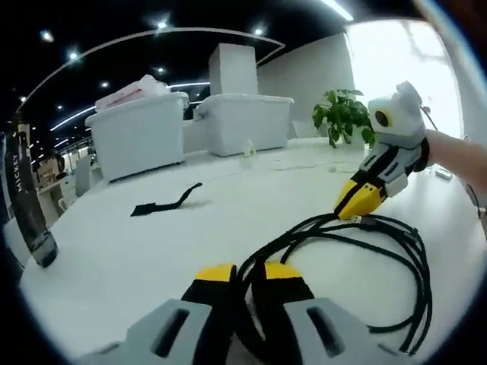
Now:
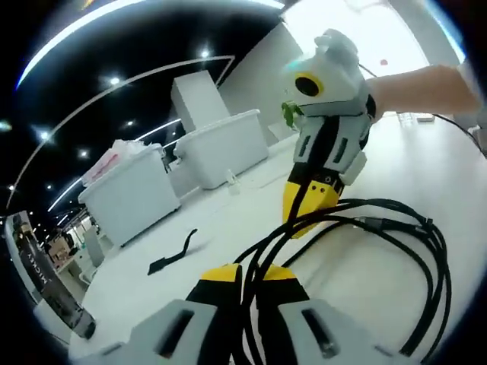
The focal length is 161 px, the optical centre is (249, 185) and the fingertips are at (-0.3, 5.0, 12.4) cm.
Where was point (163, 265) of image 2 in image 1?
[151, 211]
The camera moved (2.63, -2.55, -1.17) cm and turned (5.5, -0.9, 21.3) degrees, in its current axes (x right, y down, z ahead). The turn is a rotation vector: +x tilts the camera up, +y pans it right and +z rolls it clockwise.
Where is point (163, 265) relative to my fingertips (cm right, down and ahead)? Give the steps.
Same point in image 1: (151, 211)
Lens distortion: too large to triangulate
Depth by eye ≈ 23.9 cm
Right of the camera ≈ -15.9 cm
Down from the camera ≈ 14.8 cm
Offset = (right, down, depth) - fingertips = (-15.9, 14.8, 23.9) - (-0.3, 5.0, 12.4) = (-15.6, 9.8, 11.5) cm
Between the fingers? no
